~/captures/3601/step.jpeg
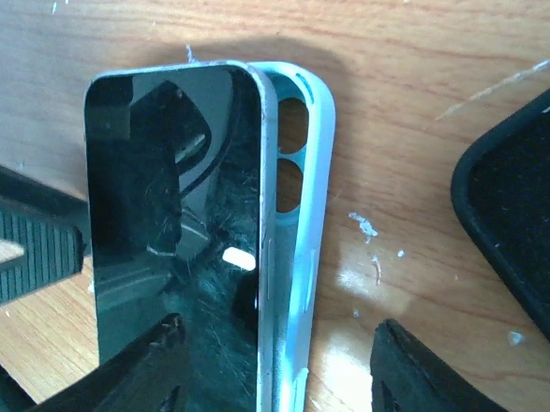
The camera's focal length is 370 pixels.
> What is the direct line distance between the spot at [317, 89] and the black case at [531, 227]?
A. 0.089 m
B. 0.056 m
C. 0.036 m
B
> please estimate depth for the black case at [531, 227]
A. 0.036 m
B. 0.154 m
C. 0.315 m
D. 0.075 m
D
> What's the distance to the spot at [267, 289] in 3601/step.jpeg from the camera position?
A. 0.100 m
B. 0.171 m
A
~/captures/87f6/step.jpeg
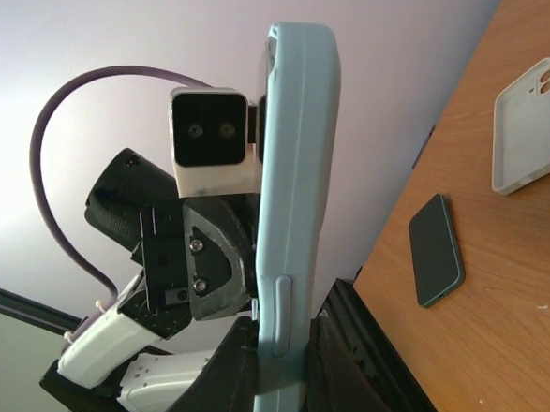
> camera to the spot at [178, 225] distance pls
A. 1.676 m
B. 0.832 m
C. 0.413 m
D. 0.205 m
D
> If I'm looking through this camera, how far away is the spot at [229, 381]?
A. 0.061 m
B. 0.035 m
A
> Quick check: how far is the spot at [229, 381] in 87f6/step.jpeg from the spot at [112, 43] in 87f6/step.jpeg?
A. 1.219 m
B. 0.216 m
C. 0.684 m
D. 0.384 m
C
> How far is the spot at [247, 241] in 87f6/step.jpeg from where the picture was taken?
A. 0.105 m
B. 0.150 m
B
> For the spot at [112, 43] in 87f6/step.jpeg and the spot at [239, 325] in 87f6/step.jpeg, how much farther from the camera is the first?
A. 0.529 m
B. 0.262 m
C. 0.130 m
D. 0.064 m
A
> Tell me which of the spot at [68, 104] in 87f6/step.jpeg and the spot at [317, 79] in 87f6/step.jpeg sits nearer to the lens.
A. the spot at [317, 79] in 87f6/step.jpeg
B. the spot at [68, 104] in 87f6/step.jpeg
A
